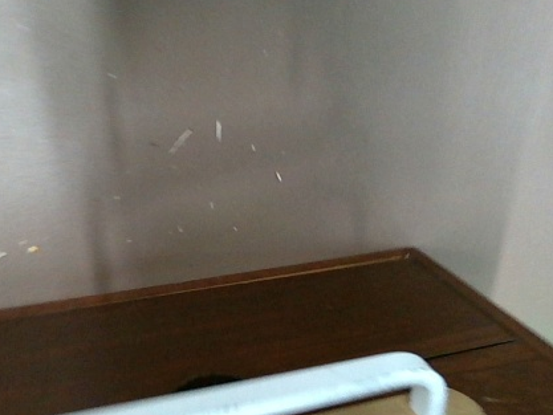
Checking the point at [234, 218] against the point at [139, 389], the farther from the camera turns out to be the point at [234, 218].
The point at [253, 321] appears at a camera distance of 0.277 metres.
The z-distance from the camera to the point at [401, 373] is 0.192 metres.
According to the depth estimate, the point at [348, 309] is 0.291 metres from the camera.
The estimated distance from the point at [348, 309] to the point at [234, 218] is 0.087 metres.
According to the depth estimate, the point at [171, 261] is 0.311 metres from the camera.
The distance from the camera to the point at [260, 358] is 0.245 metres.
